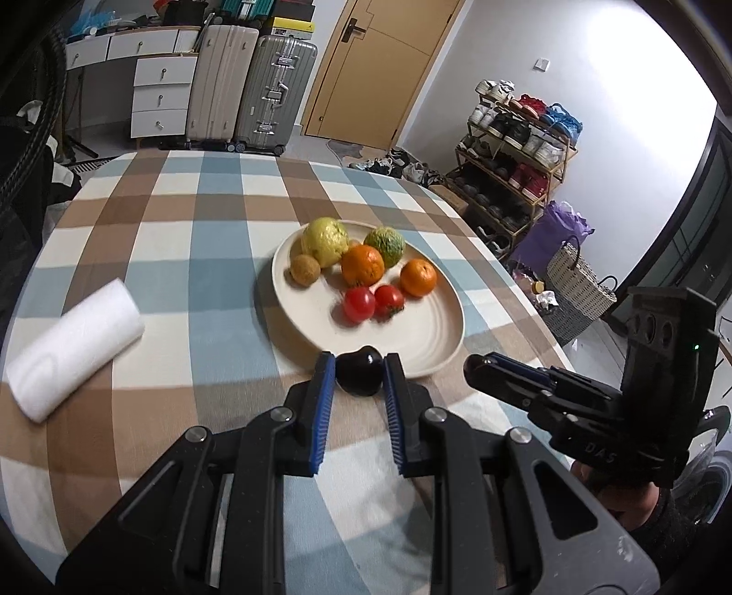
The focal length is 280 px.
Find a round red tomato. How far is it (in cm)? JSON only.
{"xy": [359, 302], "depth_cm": 23.7}
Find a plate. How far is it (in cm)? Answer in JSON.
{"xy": [425, 333], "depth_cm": 27.5}
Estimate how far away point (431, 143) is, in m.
2.154
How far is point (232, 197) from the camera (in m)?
0.329
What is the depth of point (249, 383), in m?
0.181
